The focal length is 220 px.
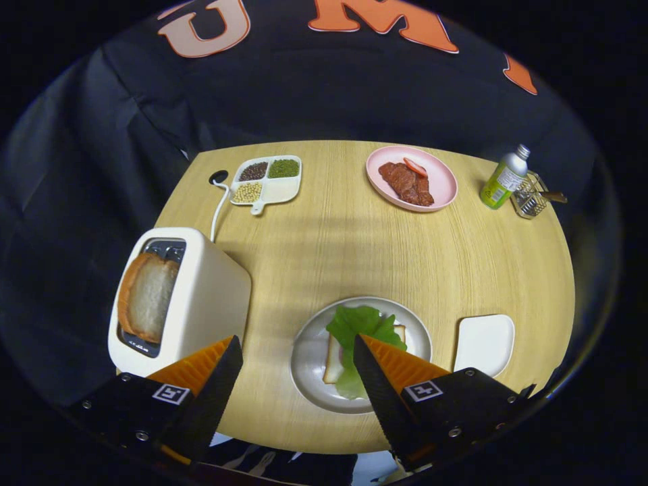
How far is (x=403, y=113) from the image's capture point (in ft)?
1.659

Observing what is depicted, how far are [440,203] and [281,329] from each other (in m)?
0.411

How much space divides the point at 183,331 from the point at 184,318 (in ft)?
0.048

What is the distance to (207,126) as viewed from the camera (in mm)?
695

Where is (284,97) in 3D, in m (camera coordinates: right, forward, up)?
(-0.102, 0.530, 0.513)

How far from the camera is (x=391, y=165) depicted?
463 mm

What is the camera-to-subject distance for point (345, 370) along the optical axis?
0.828 ft

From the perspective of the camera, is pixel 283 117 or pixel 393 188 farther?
pixel 283 117

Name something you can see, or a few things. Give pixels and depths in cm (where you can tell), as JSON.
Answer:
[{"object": "round grey plate", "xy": [310, 351], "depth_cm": 28.2}, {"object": "green bottle", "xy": [503, 178]}, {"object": "small white tray", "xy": [484, 343]}, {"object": "cream toaster", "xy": [200, 297], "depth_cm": 18.7}, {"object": "leafy greens", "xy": [358, 331]}, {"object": "round wooden table", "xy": [345, 243], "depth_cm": 39.3}]

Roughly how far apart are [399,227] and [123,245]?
0.962 m

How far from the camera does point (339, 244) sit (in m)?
0.393

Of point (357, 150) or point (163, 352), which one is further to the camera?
point (357, 150)

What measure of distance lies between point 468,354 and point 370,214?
0.351 metres

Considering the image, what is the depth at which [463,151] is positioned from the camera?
22.09 inches

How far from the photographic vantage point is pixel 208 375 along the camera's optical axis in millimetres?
79

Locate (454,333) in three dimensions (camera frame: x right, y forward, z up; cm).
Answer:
(22.1, 29.1, -16.4)

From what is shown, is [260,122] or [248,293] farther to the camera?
[260,122]

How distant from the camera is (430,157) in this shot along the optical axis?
1.591 feet
